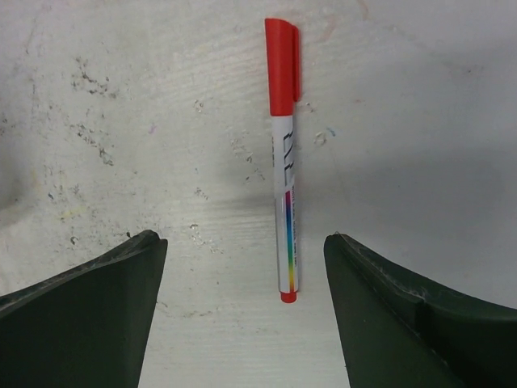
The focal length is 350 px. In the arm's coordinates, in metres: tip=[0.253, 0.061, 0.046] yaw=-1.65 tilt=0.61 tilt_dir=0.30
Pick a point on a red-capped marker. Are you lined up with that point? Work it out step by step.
Red-capped marker: pixel (282, 34)
Where the gripper would land if it went straight down: (263, 205)
Error right in the image ≈ 0.010 m
Error up in the image ≈ 0.082 m
Image right, in the arm's axes = (cos(yaw), sin(yaw)) = (cos(-1.65), sin(-1.65)) = (-0.079, -0.997)
Image up, in the arm's axes = (-sin(yaw), cos(yaw)) = (0.997, -0.079)
Move = error right · image right + error up · image up = 0.010 · (-0.079, -0.997) + 0.082 · (0.997, -0.079) = (0.081, -0.016) m
New position = tip + move = (0.253, 0.061) + (0.081, -0.016) = (0.334, 0.045) m
Distance to move = √(0.081² + (-0.016)²) = 0.083 m
Lined up (within 0.02 m)? 0.083 ≥ 0.02, so no
